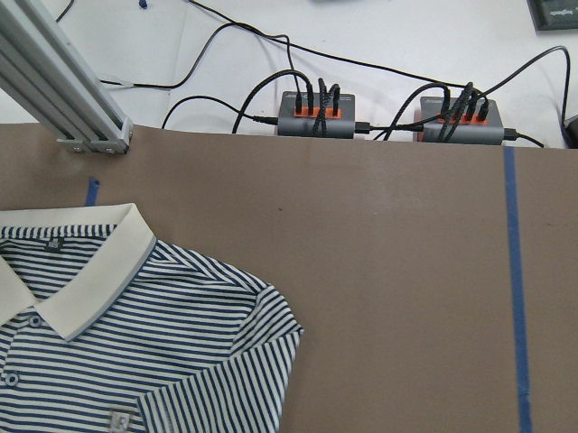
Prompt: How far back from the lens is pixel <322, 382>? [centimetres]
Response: Approx. 34.8 cm.

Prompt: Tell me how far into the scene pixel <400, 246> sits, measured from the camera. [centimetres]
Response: Approx. 38.1 cm.

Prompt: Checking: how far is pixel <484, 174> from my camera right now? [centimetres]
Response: Approx. 40.0 cm.

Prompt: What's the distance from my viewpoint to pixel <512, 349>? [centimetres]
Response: Approx. 35.0 cm.

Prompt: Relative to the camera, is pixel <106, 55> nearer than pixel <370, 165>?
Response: No.

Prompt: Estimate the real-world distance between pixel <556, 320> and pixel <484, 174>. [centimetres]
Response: Approx. 14.3 cm.

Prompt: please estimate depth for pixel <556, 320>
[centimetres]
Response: Approx. 35.5 cm.

